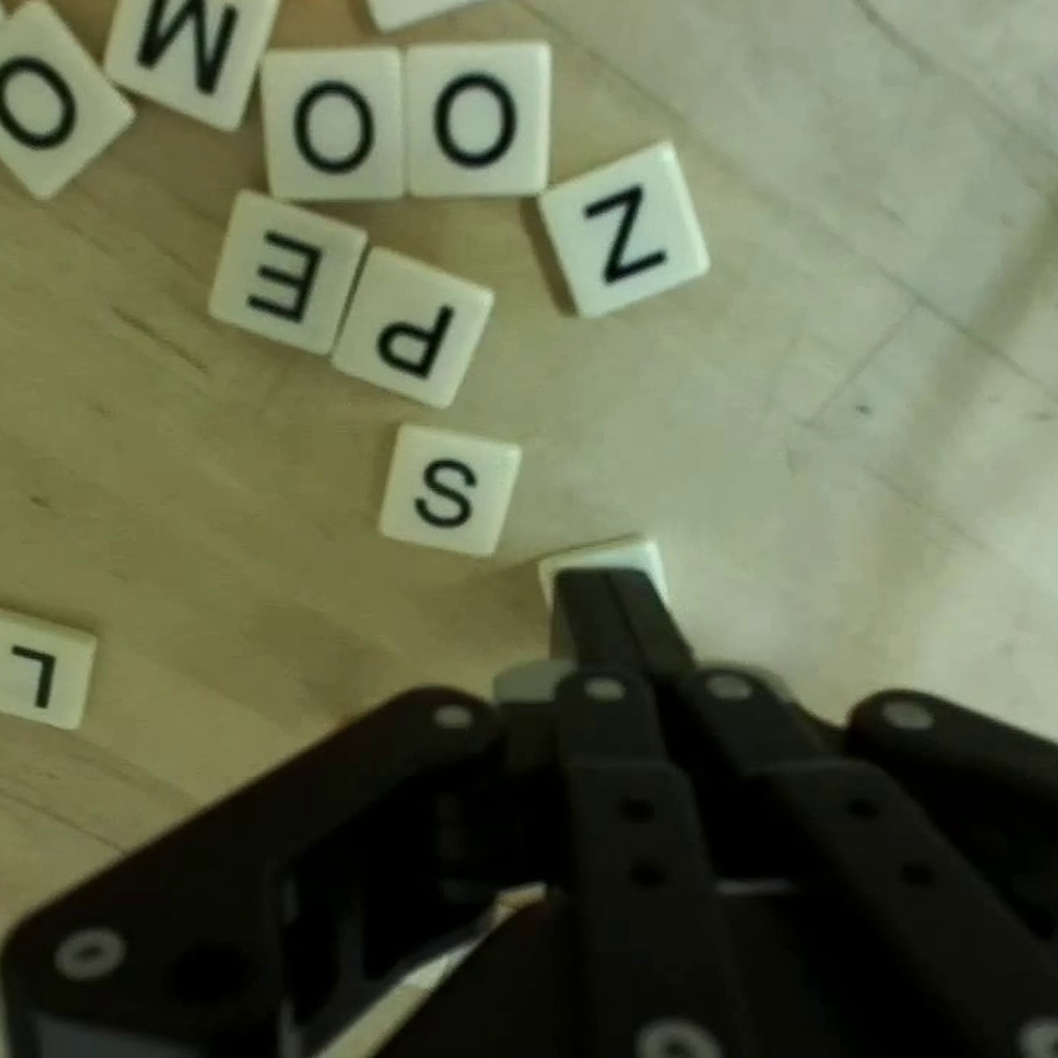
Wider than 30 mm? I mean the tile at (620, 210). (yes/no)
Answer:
No.
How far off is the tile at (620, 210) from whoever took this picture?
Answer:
5.7 in.
